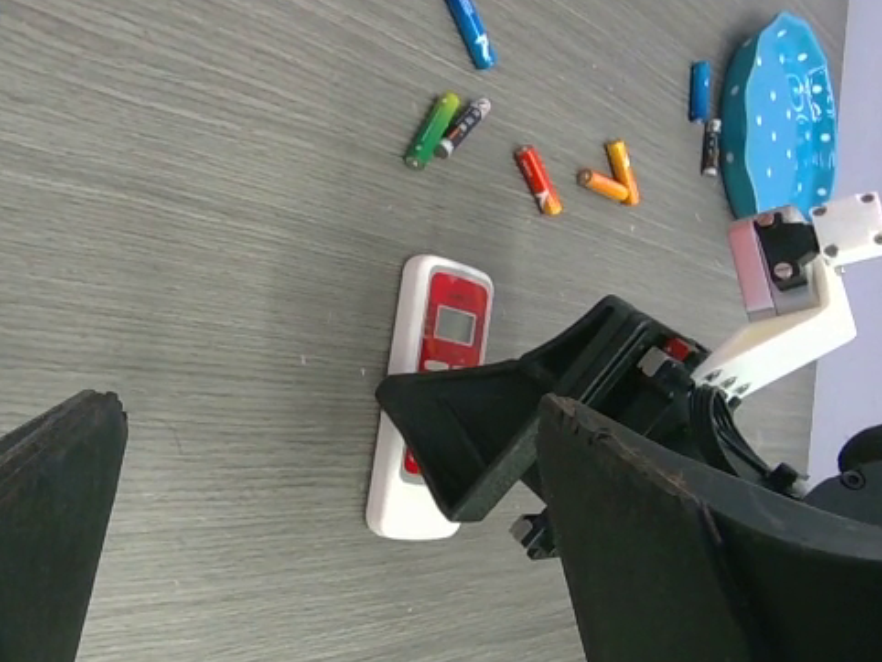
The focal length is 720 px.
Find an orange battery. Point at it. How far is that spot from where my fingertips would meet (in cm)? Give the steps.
Where the fingertips would meet: pixel (329, 415), depth: about 14.9 cm
Orange battery: pixel (529, 160), depth: about 39.0 cm
Ahead = object depth - fingertip depth = 39.0 - 14.9 = 24.1 cm
Right of the fingertips: about 10.3 cm
Down from the fingertips: about -10.9 cm
Distance = sqrt(ahead^2 + right^2 + down^2) = sqrt(24.1^2 + 10.3^2 + (-10.9)^2) = 28.4 cm
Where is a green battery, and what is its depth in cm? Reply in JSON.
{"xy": [419, 154], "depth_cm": 33.7}
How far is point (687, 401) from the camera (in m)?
0.24
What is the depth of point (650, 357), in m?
0.24
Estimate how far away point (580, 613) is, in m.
0.12
